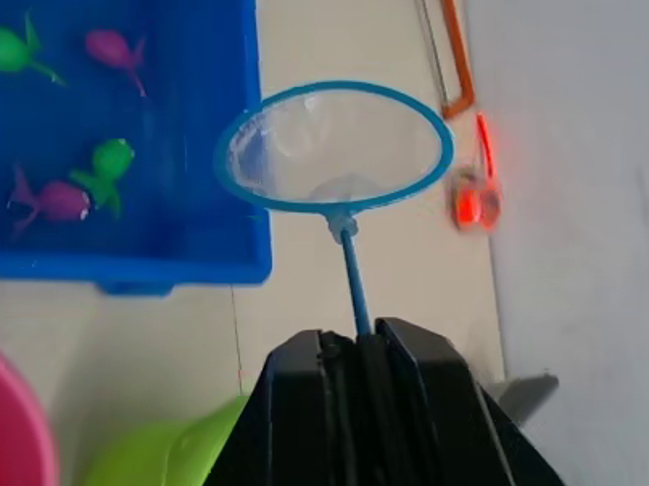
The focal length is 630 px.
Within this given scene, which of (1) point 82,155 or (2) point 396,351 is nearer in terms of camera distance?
(2) point 396,351

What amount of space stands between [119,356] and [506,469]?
266mm

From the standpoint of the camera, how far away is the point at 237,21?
0.296 m

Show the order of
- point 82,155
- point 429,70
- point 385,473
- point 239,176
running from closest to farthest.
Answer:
point 385,473, point 239,176, point 82,155, point 429,70

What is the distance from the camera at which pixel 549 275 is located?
2.157 feet

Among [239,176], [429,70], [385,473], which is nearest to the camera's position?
[385,473]

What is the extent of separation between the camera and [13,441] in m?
0.195

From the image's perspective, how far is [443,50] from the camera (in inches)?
24.20

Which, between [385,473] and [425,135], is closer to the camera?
[385,473]

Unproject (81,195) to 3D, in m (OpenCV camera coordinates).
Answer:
(-0.113, -0.022, 0.293)

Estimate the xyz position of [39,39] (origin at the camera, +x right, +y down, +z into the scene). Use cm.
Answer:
(-13.2, -9.4, 29.3)

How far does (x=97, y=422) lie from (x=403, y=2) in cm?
45.9

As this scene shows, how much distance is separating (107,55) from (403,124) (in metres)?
0.176

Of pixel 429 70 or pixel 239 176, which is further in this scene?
pixel 429 70

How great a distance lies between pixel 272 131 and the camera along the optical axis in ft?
0.690

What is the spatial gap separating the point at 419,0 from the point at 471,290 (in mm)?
274

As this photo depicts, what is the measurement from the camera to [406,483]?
62mm

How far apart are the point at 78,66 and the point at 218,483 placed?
289 mm

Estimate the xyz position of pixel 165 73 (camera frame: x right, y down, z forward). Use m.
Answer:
(-0.082, -0.087, 0.329)

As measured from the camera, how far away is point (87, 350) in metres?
0.285

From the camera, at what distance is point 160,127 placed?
12.86 inches

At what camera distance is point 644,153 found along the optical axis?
606mm

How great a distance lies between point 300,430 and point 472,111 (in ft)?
1.959
